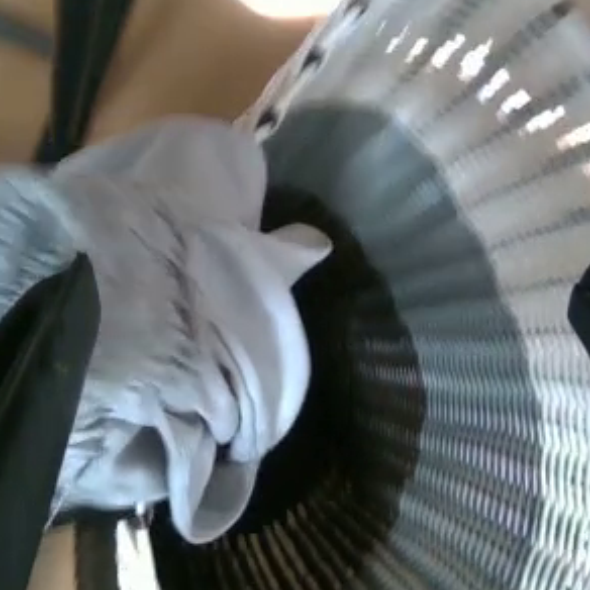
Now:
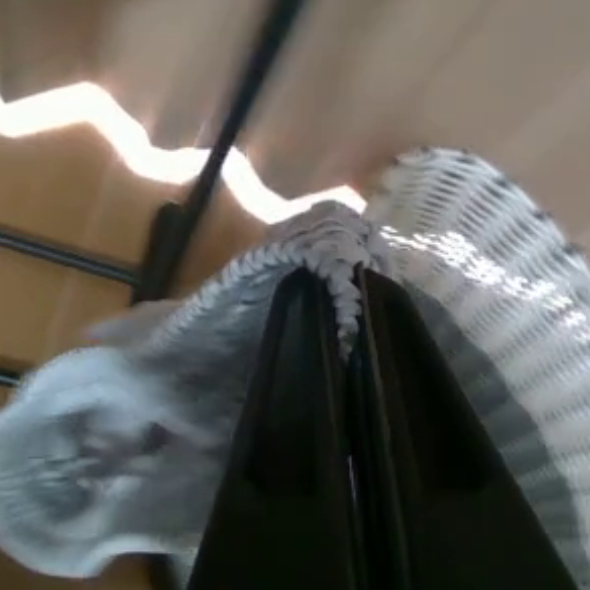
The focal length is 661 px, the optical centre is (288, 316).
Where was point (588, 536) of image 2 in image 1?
[547, 473]
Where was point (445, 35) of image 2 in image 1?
out of view
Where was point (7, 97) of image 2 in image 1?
out of view
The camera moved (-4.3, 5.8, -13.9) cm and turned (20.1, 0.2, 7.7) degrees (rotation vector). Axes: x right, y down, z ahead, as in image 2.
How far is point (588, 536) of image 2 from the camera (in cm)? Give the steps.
Match in image 1: (547, 473)
Lens distortion: small
Without the rotation = (547, 473) rotated by (-20.1, -0.2, -7.7) degrees = (623, 706)
Parallax in y = 706 - 536 = 170 px
Pixels from centre = 706 - 316 = 390 px
Depth = (focal length * move down - pixels from centre * move ahead) / parallax = (661 * 5.8 - 390 * (-13.9)) / 170 = (3833.8 - (-5421)) / 170 = 9254.8 / 170 = 54.4 cm
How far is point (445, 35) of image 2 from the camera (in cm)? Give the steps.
Match in image 1: out of view, so can't triangulate
Depth by eye ≈ 68.0 cm
